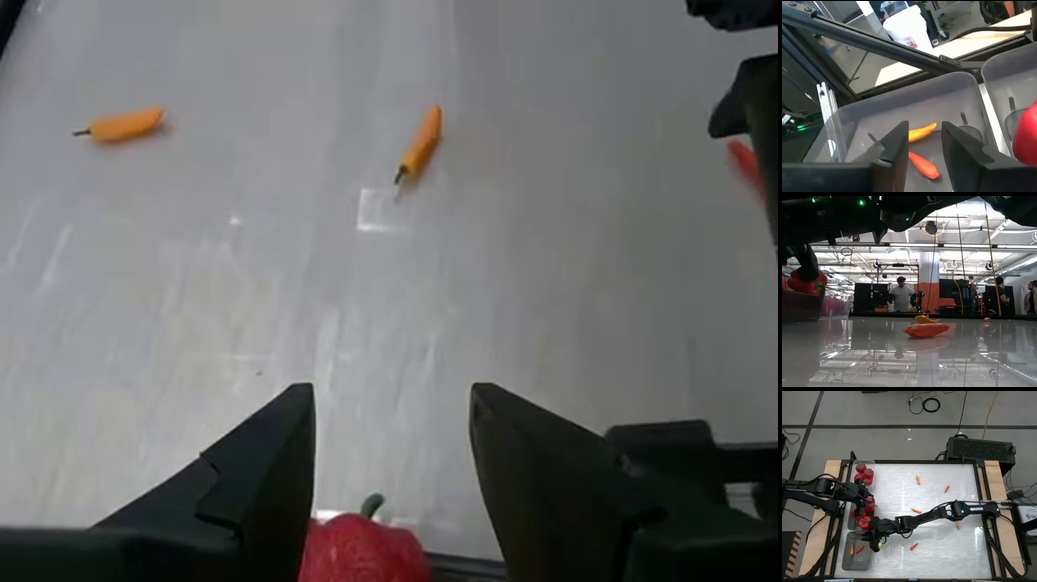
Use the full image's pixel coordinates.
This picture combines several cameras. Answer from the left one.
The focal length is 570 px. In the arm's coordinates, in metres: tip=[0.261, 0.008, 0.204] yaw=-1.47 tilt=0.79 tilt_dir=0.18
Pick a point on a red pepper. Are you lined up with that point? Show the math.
Red pepper: at (355, 576)
Going straight down, the gripper lands at: (394, 525)
Gap right in the picture ≈ -0.014 m
Gap up in the picture ≈ -0.026 m
Picture right, in the arm's axes = (cos(yaw), sin(yaw)) = (cos(-1.47), sin(-1.47)) = (0.101, -0.995)
Picture up, in the arm's axes = (-sin(yaw), cos(yaw)) = (0.995, 0.101)
Move = gap right × picture right + gap up × picture up = -0.014 × (0.101, -0.995) + (-0.026) × (0.995, 0.101) = (-0.027, 0.011) m
Target = tip + move = (0.261, 0.008) + (-0.027, 0.011) = (0.234, 0.019) m
Distance to move = √((-0.027)² + 0.011²) = 0.029 m
Lined up (within 0.02 m)? 0.029 ≥ 0.02, so no
